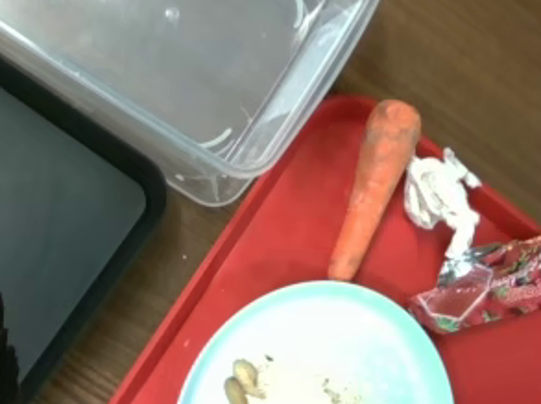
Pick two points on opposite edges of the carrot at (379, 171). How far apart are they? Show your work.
Actual size ≈ 12.2 cm
Edges: (343, 280), (402, 103)
Apparent size = sqrt((402 - 343)^2 + (280 - 103)^2) = 187 px
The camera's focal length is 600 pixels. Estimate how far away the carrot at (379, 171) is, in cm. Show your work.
Distance = focal length * actual size / apparent size = 600 * 12.2 / 187 = 39.1 cm
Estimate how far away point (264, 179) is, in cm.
39.3
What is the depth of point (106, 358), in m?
0.354
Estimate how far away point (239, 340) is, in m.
0.369
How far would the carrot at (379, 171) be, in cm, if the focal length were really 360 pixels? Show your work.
Distance = focal length * actual size / apparent size = 360 * 12.2 / 187 = 23.5 cm
